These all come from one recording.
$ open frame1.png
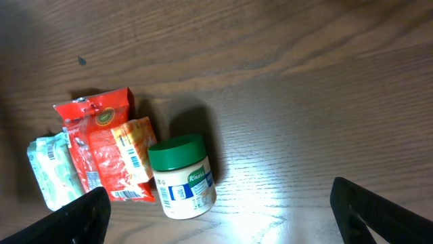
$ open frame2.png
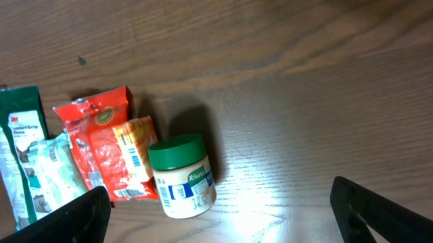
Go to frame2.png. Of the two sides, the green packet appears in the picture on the left.
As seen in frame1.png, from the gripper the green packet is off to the left.
